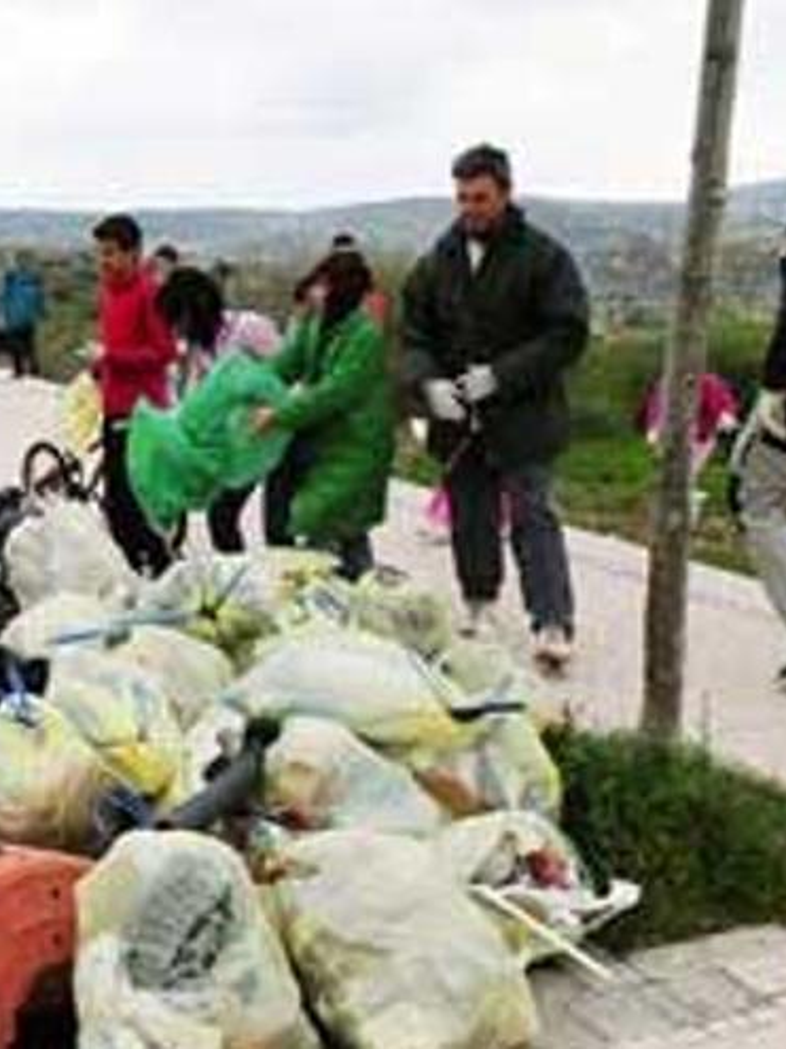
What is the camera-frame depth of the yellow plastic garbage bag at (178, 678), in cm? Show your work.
Opposite edges: (131, 628), (209, 706)
True size across the line of sight ~ 29.0 cm
Apparent size = sqrt((209 - 131)**2 + (706 - 628)**2) = 110 px
Focal length ~ 2100 px
Distance from the camera = focal length * true size / apparent size = 2100 * 29.0 / 110 = 553.6 cm
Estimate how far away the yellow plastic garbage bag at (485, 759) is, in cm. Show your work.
Opposite edges: (408, 765), (557, 765)
True size across the line of sight ~ 35.6 cm
Apparent size = 557 - 408 = 149 px
Distance from the camera = focal length * true size / apparent size = 2100 * 35.6 / 149 = 501.7 cm
